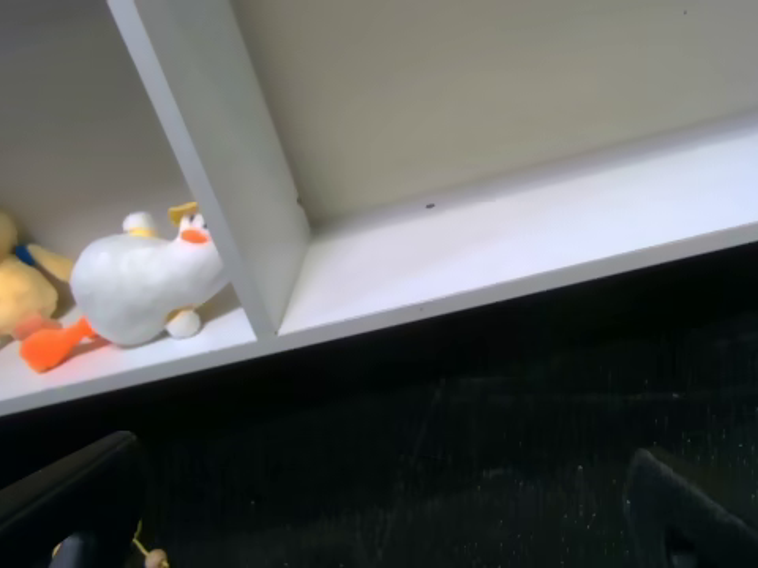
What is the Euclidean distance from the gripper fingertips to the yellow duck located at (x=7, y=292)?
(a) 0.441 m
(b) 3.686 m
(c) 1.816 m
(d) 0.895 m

a

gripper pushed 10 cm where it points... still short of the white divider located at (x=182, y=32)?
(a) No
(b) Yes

b

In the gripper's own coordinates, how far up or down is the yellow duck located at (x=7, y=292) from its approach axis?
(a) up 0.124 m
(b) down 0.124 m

b

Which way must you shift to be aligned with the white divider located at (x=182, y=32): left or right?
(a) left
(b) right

a

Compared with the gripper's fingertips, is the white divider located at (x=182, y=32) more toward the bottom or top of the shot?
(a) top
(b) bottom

a

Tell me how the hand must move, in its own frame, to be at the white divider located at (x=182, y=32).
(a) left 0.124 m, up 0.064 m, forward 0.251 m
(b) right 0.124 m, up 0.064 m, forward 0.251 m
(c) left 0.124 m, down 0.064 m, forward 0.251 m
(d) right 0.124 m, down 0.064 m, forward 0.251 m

a

